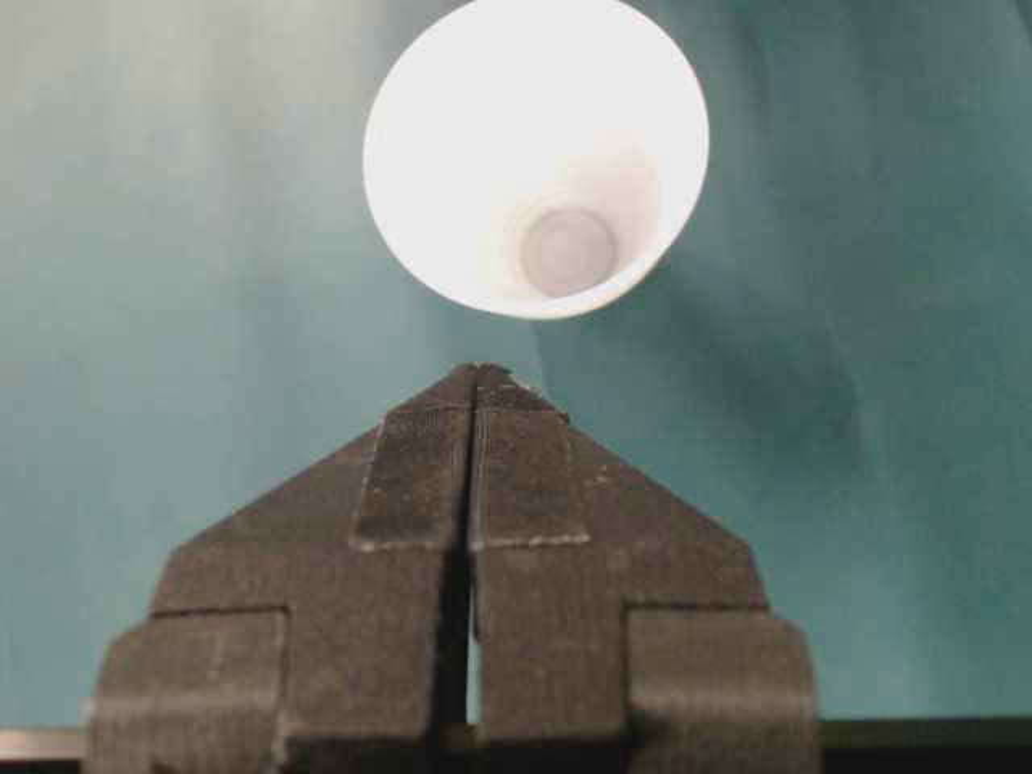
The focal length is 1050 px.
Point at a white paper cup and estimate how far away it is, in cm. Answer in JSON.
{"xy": [539, 128], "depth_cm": 28.9}
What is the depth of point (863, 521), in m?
0.283
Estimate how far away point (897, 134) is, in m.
0.301
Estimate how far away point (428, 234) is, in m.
0.262
